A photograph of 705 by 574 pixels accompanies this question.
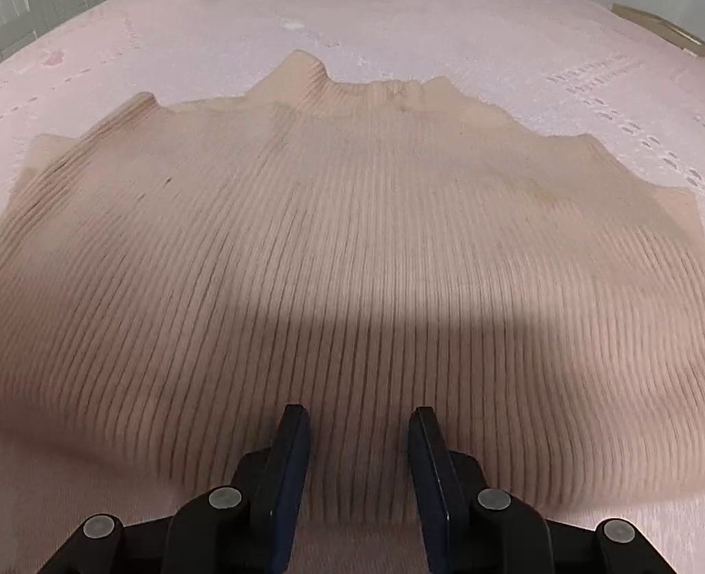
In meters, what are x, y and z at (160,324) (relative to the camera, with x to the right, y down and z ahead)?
(-0.065, 0.012, 0.131)

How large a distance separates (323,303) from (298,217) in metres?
0.045

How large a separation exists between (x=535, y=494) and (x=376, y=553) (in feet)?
0.164

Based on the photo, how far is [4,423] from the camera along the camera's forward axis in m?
0.111

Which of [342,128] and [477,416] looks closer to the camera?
[477,416]

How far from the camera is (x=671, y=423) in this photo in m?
0.112

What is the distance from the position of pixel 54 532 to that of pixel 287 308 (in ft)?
0.382

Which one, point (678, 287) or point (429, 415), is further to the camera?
point (678, 287)

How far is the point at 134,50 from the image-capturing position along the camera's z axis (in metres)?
0.399

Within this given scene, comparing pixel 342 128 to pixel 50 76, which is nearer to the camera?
pixel 342 128

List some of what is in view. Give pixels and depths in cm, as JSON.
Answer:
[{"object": "beige ribbed sweater", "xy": [350, 272], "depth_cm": 14.8}, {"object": "pink bedspread", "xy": [419, 18], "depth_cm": 46.7}]

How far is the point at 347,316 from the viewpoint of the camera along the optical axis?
0.137 metres

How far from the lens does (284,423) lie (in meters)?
0.102

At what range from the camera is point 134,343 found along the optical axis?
12.5cm

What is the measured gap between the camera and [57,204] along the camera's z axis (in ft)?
0.549

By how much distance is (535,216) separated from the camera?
176mm

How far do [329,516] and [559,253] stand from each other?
13.1cm

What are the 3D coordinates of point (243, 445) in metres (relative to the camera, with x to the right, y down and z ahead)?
(-0.031, 0.045, 0.111)
